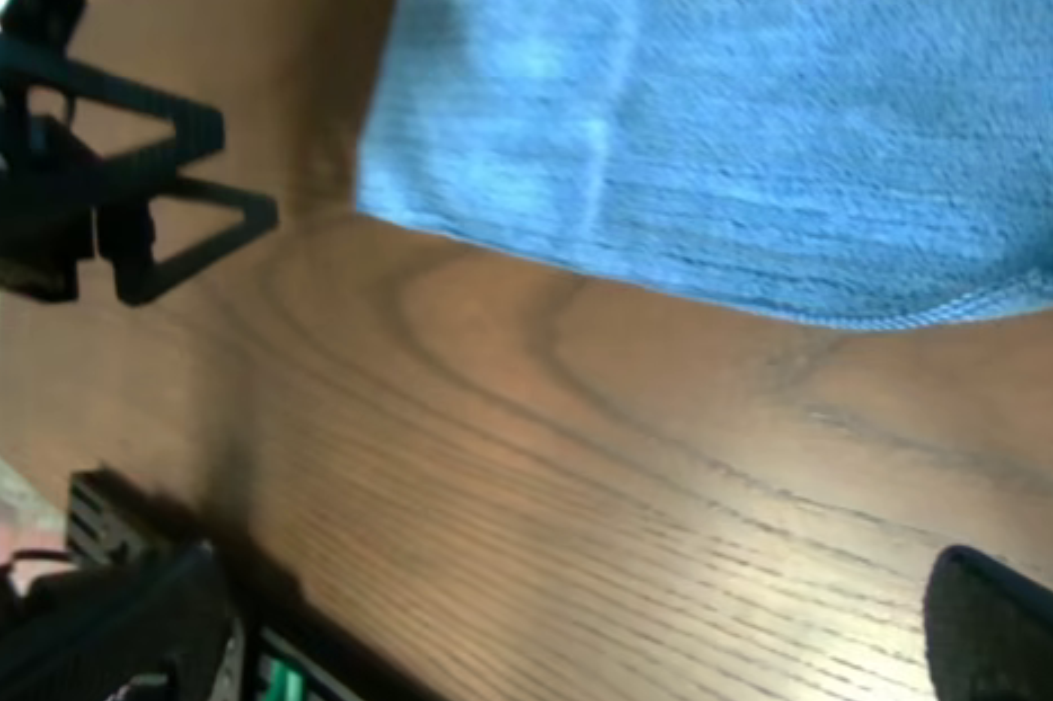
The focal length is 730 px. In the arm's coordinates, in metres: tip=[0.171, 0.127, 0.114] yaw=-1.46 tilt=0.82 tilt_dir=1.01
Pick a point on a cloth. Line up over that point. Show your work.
Cloth: pixel (826, 127)
Going straight down, the gripper lands at: (876, 485)
Gap right in the picture ≈ -0.010 m
Gap up in the picture ≈ 0.097 m
Picture right, in the arm's axes = (cos(yaw), sin(yaw)) = (cos(-1.46), sin(-1.46)) = (0.111, -0.994)
Picture up, in the arm's axes = (-sin(yaw), cos(yaw)) = (0.994, 0.111)
Move = gap right × picture right + gap up × picture up = -0.010 × (0.111, -0.994) + 0.097 × (0.994, 0.111) = (0.095, 0.021) m
Target = tip + move = (0.171, 0.127) + (0.095, 0.021) = (0.266, 0.148) m
Distance to move = √(0.095² + 0.021²) = 0.097 m
Lined up before moving (within 0.02 m)? 0.097 ≥ 0.02, so no
